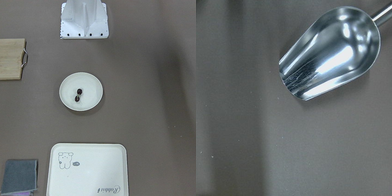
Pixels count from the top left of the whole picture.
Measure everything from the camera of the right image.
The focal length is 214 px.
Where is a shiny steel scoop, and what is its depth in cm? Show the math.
Position in the image: (331, 53)
Edge pixels: (326, 12), (371, 65)
Size in pixels = sqrt((371 - 326)^2 + (65 - 12)^2) = 70 px
Real size ≈ 9.8 cm
Distance from the camera = focal length * real size / size in pixels = 214 * 9.8 / 70 = 30.0 cm
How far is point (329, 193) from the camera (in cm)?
35.4
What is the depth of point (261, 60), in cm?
33.7
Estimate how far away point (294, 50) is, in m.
0.315
